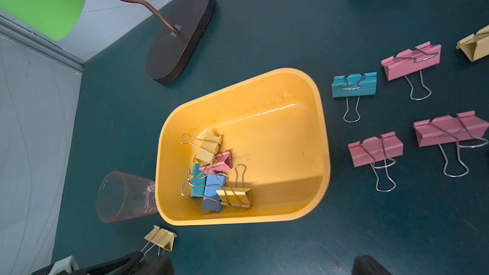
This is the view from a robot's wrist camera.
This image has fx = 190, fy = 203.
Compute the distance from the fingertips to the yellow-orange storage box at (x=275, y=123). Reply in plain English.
The fingertips are 226 mm from the yellow-orange storage box.
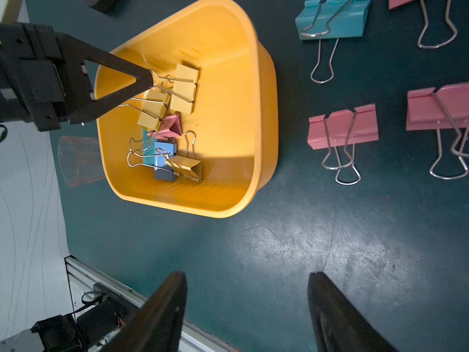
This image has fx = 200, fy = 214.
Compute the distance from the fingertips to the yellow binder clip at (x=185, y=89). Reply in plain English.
The fingertips are 226 mm from the yellow binder clip at (x=185, y=89).
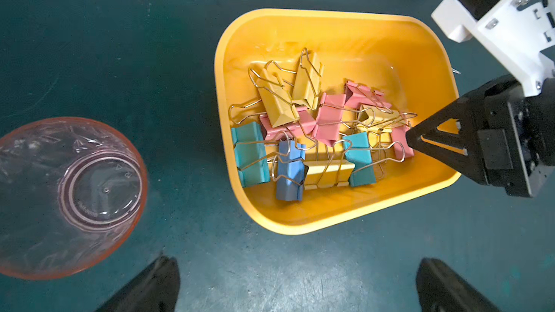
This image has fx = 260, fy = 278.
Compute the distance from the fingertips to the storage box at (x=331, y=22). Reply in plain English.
The fingertips are 198 mm from the storage box at (x=331, y=22).
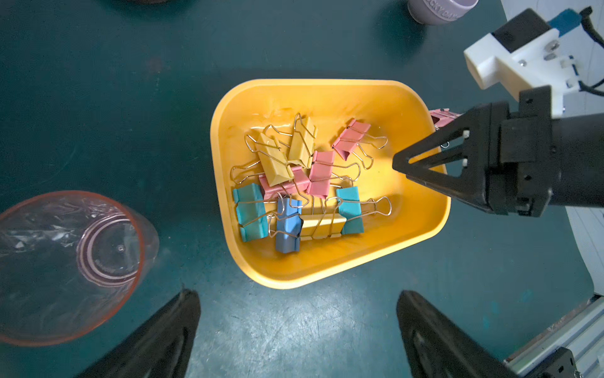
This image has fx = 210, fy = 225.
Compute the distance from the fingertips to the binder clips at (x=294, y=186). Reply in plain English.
The fingertips are 136 mm from the binder clips at (x=294, y=186).
